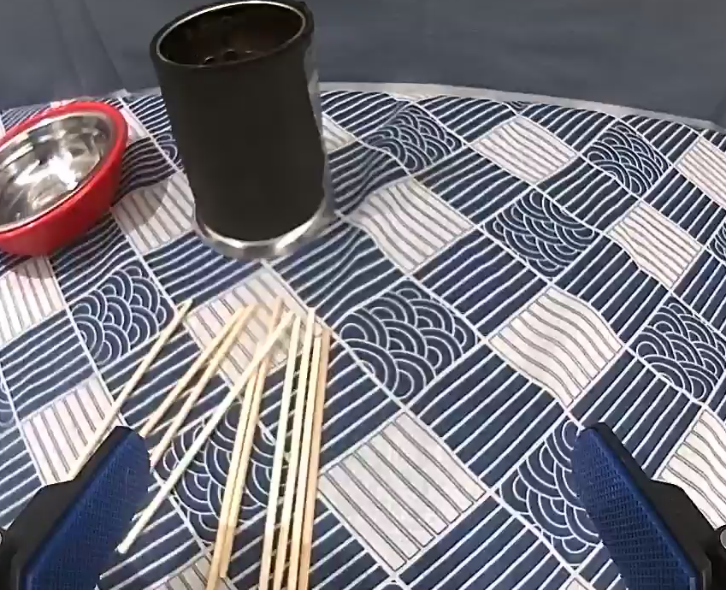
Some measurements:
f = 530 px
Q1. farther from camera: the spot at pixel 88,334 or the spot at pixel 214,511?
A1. spot at pixel 88,334

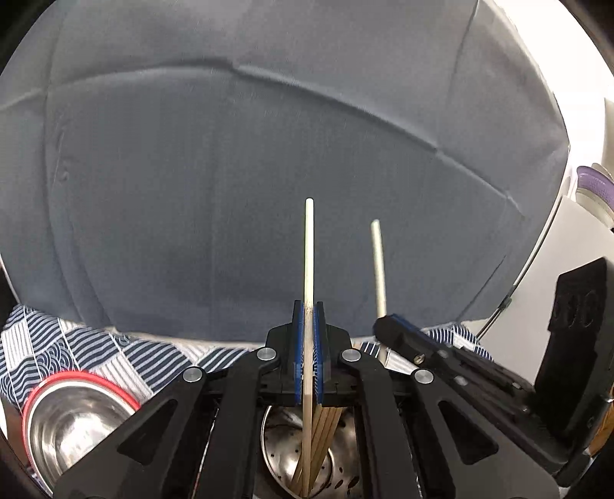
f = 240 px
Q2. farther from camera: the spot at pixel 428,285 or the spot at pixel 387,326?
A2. spot at pixel 428,285

